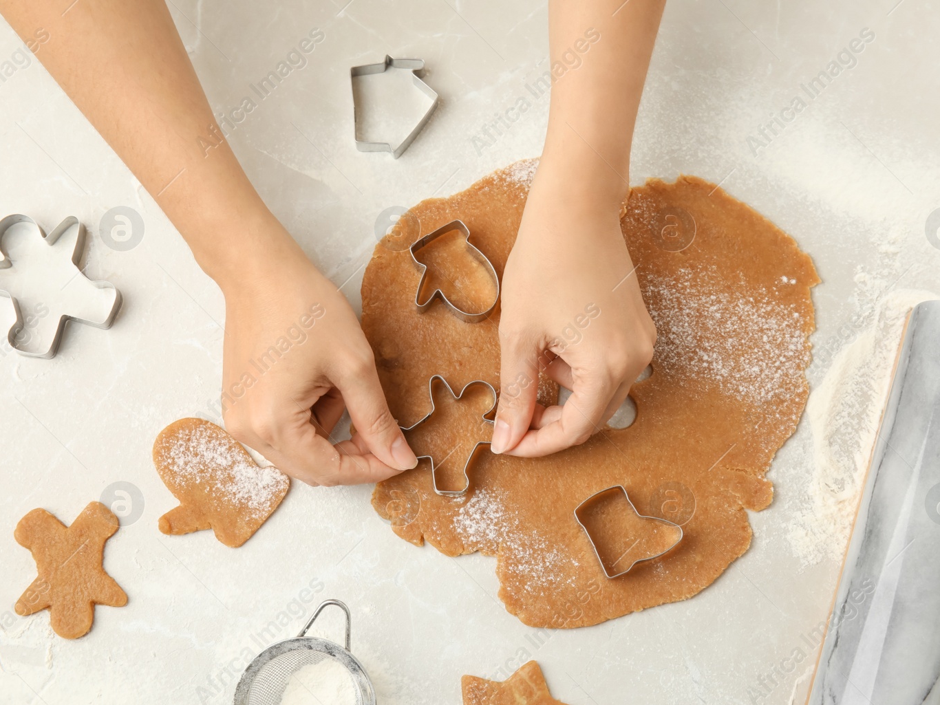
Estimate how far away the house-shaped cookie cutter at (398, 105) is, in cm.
84.9
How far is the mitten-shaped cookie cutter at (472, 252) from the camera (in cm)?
81.0
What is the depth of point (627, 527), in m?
0.79
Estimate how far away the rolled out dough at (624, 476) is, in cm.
80.3
